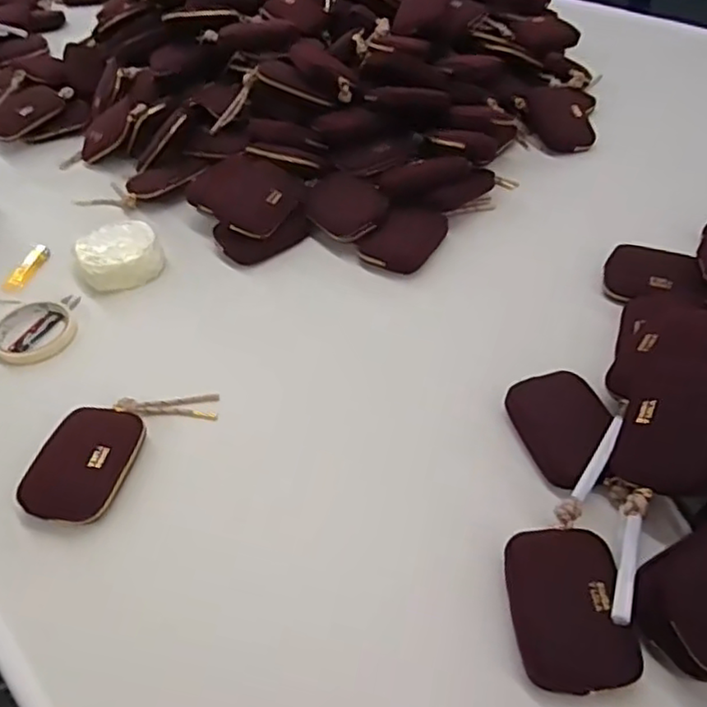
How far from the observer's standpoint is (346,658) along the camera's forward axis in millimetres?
539

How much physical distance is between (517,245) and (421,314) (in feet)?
0.552

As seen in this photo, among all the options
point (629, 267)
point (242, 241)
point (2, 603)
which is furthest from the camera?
point (242, 241)

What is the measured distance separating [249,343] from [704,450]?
449 millimetres

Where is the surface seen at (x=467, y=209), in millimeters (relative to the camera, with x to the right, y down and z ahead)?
(153, -193, 853)

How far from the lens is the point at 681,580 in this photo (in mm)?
460

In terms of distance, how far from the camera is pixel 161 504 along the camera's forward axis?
59.2 centimetres

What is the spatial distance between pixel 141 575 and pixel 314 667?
172 millimetres

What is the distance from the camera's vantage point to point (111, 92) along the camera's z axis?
1022mm

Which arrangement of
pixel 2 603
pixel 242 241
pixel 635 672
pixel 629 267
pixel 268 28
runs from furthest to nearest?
1. pixel 268 28
2. pixel 242 241
3. pixel 629 267
4. pixel 2 603
5. pixel 635 672

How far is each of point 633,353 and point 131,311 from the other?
55.0cm

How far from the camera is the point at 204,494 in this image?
601 millimetres

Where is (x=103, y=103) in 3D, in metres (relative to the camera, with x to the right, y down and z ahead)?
(-0.403, -0.404, 1.027)

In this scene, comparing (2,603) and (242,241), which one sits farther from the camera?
(242,241)

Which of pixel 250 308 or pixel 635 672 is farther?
pixel 250 308

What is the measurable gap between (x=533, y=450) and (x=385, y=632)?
0.664 ft

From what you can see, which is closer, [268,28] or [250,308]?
[250,308]

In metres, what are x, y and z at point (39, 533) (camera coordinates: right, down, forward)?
(-0.276, 0.158, 0.559)

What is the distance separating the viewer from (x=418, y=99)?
0.869m

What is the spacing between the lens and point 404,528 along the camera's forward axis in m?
0.567

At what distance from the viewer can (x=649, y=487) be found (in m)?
0.507

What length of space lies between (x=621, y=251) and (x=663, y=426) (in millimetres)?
296

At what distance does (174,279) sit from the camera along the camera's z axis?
792mm
